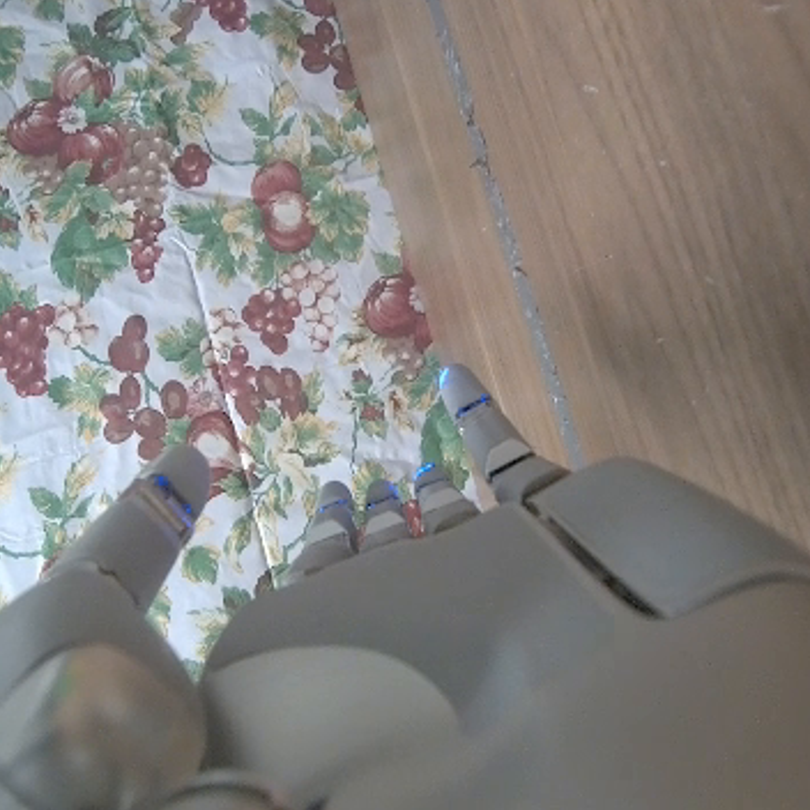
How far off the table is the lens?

roughly 4.3 in

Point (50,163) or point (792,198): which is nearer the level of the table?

point (792,198)

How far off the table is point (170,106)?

roughly 7.8 in

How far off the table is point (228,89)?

roughly 5.3 in

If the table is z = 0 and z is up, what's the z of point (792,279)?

roughly 0.0 in

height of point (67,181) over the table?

roughly 12.6 in

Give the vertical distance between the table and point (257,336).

roughly 6.7 in

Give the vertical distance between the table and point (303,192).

roughly 3.4 in

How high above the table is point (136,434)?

roughly 12.0 in

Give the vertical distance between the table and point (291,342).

roughly 5.5 in

